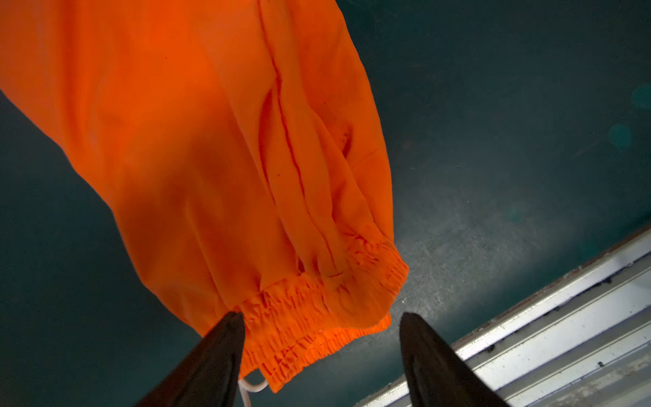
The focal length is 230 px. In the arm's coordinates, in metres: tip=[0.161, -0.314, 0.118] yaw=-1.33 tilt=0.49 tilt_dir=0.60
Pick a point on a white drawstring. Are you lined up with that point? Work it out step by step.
White drawstring: at (245, 386)
Where the gripper would land: (346, 257)
Error right in the picture ≈ -0.099 m
Error up in the picture ≈ -0.124 m
Picture right, in the arm's axes = (cos(yaw), sin(yaw)) = (cos(-1.33), sin(-1.33)) = (0.238, -0.971)
Picture up, in the arm's axes = (-sin(yaw), cos(yaw)) = (0.971, 0.238)
Move = error right × picture right + error up × picture up = -0.099 × (0.238, -0.971) + (-0.124) × (0.971, 0.238) = (-0.144, 0.067) m
New position = tip + move = (0.161, -0.314) + (-0.144, 0.067) = (0.017, -0.247) m
Distance to move = √((-0.144)² + 0.067²) = 0.159 m
Lined up (within 0.02 m)? 0.159 ≥ 0.02, so no
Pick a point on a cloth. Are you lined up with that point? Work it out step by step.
Cloth: at (204, 106)
Where the gripper would land: (346, 257)
Error right in the picture ≈ -0.127 m
Error up in the picture ≈ 0.128 m
Picture right, in the arm's axes = (cos(yaw), sin(yaw)) = (cos(-1.33), sin(-1.33)) = (0.238, -0.971)
Picture up, in the arm's axes = (-sin(yaw), cos(yaw)) = (0.971, 0.238)
Move = error right × picture right + error up × picture up = -0.127 × (0.238, -0.971) + 0.128 × (0.971, 0.238) = (0.094, 0.154) m
New position = tip + move = (0.161, -0.314) + (0.094, 0.154) = (0.255, -0.160) m
Distance to move = √(0.094² + 0.154²) = 0.180 m
Lined up (within 0.02 m)? 0.180 ≥ 0.02, so no
